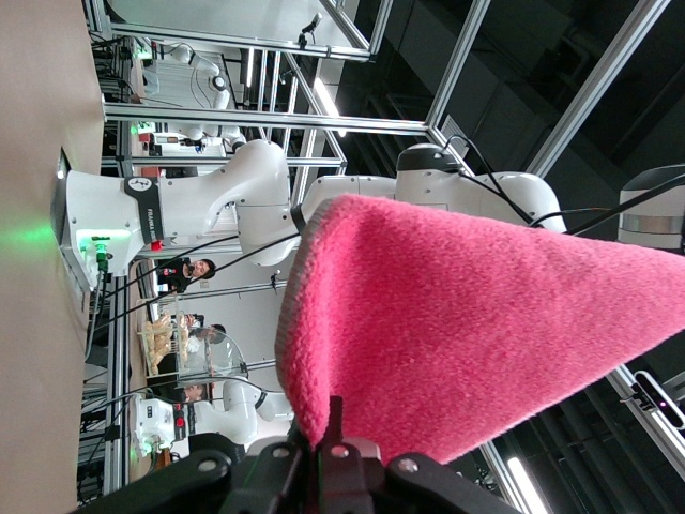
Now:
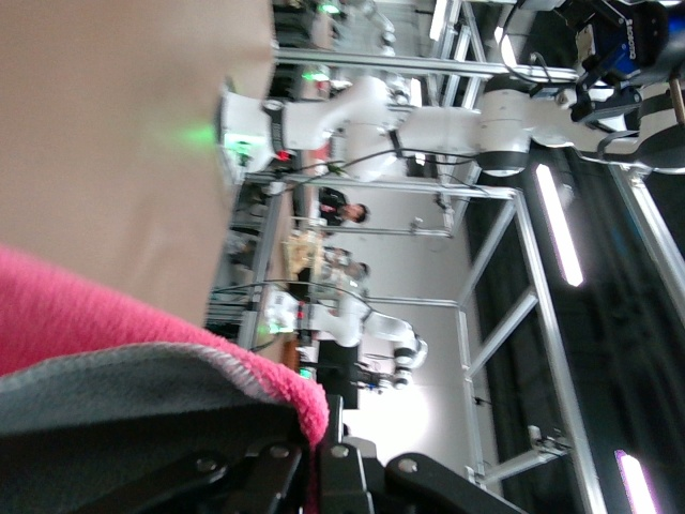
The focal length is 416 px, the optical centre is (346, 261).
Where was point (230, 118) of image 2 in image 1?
[81, 207]
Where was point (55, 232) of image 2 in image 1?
out of view
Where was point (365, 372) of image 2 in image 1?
hidden
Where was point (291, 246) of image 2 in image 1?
[150, 336]
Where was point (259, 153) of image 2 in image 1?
[122, 249]
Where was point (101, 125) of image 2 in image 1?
out of view
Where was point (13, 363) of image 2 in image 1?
out of view
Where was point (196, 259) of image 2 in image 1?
[54, 433]
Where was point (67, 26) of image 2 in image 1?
out of view
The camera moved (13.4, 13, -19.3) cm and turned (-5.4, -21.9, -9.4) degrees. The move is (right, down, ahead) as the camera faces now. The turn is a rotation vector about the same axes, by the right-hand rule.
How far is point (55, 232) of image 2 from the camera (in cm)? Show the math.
In image 1: out of view, so can't triangulate
Depth by eye ~ 44.7 cm
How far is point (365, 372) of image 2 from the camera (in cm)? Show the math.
In image 1: hidden, so can't triangulate
Depth by eye ~ 240.4 cm
